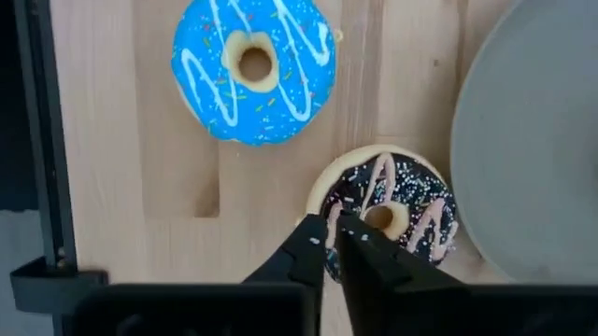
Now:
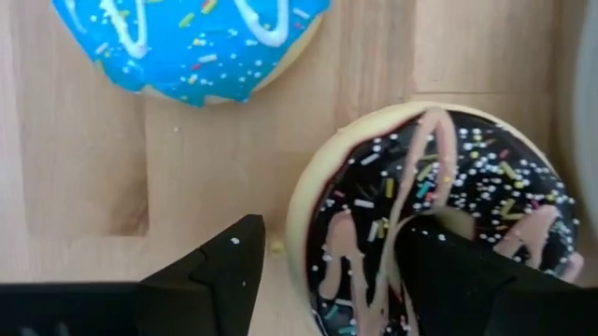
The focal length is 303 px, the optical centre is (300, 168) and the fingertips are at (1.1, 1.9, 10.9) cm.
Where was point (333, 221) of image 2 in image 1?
[333, 208]
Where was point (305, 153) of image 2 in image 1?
[314, 168]
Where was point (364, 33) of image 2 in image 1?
[350, 101]
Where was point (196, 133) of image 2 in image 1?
[251, 158]
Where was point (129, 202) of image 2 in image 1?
[206, 196]
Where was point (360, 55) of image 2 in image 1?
[347, 112]
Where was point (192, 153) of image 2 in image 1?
[247, 169]
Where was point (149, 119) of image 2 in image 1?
[220, 148]
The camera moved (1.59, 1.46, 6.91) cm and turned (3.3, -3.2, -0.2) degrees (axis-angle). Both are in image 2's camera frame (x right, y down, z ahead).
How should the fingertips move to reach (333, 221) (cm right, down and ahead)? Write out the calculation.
Same point in image 1: (333, 208)
Lens distortion: small
Corrected for the turn = (333, 208) rotated by (-3.3, 3.2, 0.2) degrees = (350, 226)
Parallax in x = 350 - 333 = 17 px
Pixels from centre = 350 - 300 = 50 px
Depth = (focal length · move right - pixels from centre · move ahead) / parallax = (303 · 1.59 - 50 · 6.91) / 17 = (481.77 - 345.5) / 17 = 136.27 / 17 = 8.0 cm
Right of the camera = (x - centre x) · depth / focal length = (333 - 300) · 8.0 / 303 = 0.9 cm
Down from the camera = (y - centre y) · depth / focal length = (221 - 168) · 8.0 / 303 = 1.4 cm
From the fingertips = (right, down, depth) - fingertips = (0.9, 1.4, 8.0) - (1.1, 1.9, 10.9) = (-0.2, -0.5, -2.9) cm
Is that point where the fingertips would close? maybe
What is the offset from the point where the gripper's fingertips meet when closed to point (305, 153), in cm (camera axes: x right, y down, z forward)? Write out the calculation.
Same point in image 1: (314, 168)
Lens distortion: small
Corrected for the turn = (314, 168) rotated by (-3.3, 3.2, 0.2) degrees = (331, 186)
Parallax in y = 186 - 153 = 33 px
Pixels from centre = 186 - 168 = 18 px
Depth = (focal length · move down - pixels from centre · move ahead) / parallax = (303 · 1.46 - 18 · 6.91) / 33 = (442.38 - 124.38) / 33 = 318 / 33 = 9.6 cm
Right of the camera = (x - centre x) · depth / focal length = (305 - 300) · 9.6 / 303 = 0.2 cm
Down from the camera = (y - centre y) · depth / focal length = (153 - 168) · 9.6 / 303 = -0.5 cm
From the fingertips = (right, down, depth) - fingertips = (0.2, -0.5, 9.6) - (1.1, 1.9, 10.9) = (-0.9, -2.4, -1.3) cm
Is that point where the fingertips would close? no
